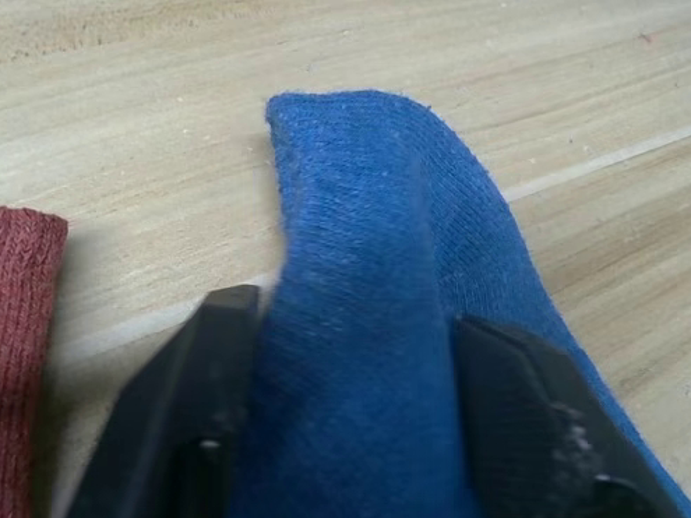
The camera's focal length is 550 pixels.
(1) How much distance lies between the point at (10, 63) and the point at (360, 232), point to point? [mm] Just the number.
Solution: 118
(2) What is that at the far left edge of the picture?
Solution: A piece of dark red knitted fabric
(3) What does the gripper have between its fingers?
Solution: A piece of blue fabric
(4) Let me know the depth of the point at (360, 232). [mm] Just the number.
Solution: 99
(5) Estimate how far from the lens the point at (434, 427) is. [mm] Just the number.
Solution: 84
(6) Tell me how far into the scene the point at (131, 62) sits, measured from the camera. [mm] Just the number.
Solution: 159
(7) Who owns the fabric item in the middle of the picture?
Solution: Can't tell from the photo
